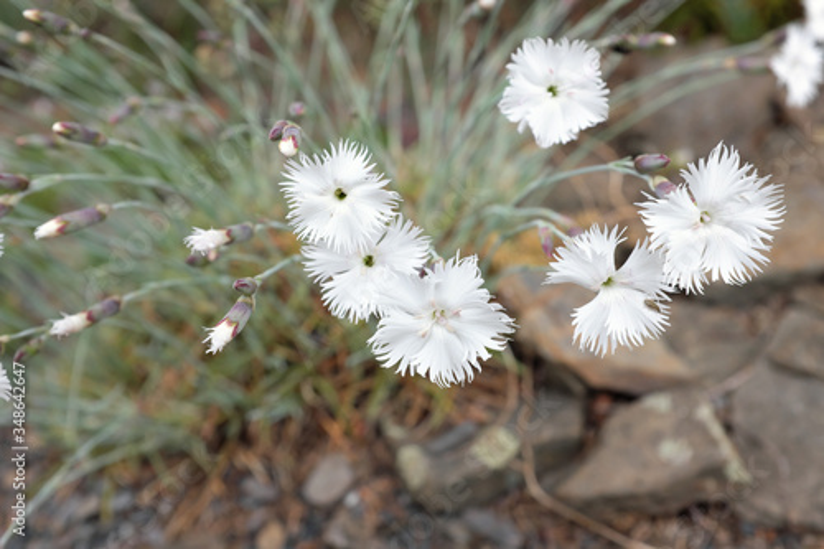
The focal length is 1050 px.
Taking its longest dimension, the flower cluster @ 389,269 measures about 63 millimeters.
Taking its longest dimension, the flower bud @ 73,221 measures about 20 millimeters.
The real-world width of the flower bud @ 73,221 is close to 5 millimeters.
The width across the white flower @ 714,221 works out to 31 millimeters.
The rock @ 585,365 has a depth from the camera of 338 millimeters.
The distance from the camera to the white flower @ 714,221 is 233 millimeters.
